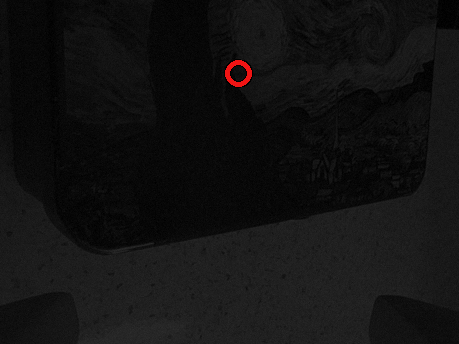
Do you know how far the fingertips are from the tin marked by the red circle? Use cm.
6.7
